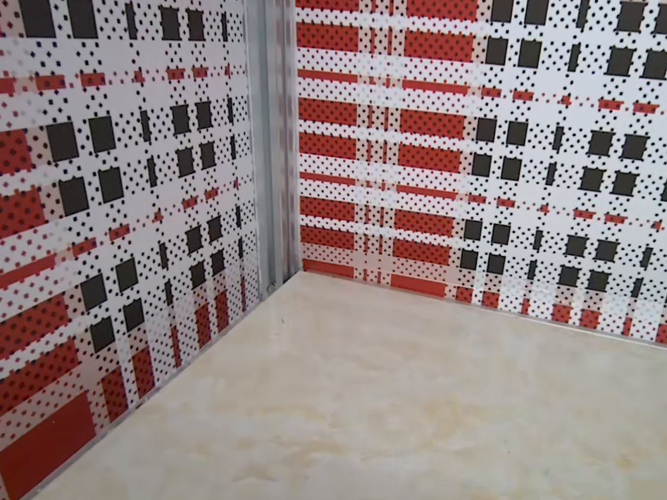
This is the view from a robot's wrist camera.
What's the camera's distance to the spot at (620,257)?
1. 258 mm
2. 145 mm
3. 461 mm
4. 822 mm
3
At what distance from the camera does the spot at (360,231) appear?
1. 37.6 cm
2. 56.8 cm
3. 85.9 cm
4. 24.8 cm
2
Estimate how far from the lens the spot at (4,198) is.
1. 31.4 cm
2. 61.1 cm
1
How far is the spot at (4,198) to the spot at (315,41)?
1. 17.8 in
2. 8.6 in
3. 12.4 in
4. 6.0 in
3
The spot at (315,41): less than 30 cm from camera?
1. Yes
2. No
2
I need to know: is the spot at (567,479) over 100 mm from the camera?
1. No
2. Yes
2
